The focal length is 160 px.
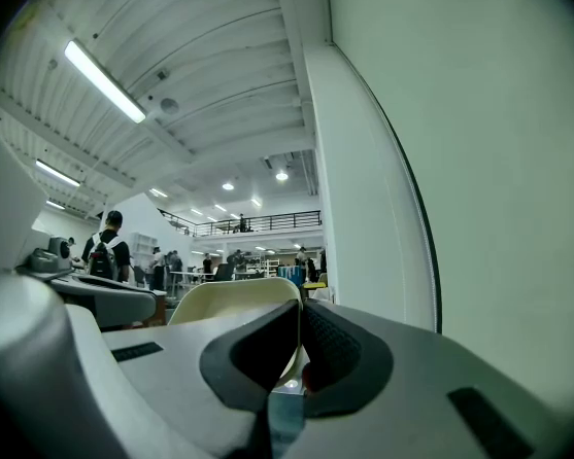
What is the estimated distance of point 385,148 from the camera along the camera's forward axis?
0.361 metres

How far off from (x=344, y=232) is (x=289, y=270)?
2763 millimetres

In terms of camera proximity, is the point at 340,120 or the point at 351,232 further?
the point at 340,120

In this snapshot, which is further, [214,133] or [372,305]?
[214,133]

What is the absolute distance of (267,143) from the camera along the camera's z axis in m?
1.927

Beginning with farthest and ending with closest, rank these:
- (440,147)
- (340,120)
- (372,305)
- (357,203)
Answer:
(340,120), (357,203), (372,305), (440,147)

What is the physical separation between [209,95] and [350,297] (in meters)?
2.174

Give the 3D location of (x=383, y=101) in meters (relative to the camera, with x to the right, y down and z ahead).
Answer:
(0.302, -0.410, 0.342)

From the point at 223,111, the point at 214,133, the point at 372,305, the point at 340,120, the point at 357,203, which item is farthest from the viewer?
the point at 214,133

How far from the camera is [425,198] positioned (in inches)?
10.48

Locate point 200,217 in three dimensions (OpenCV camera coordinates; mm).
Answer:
(-2937, -372, 4932)

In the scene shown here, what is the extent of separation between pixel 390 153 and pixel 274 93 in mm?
1712

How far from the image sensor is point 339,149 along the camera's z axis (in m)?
0.397

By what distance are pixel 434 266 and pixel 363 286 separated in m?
0.174

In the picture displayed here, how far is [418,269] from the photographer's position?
27.7 cm

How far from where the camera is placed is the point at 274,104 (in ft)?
4.904

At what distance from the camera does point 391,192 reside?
13.11 inches

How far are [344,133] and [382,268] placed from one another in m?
0.404

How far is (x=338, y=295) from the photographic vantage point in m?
0.314

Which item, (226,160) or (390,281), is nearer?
(390,281)

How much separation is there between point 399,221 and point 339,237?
153 mm

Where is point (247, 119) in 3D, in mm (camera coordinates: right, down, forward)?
(-537, -1408, 1716)

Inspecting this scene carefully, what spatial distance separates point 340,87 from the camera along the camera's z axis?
18.34 inches
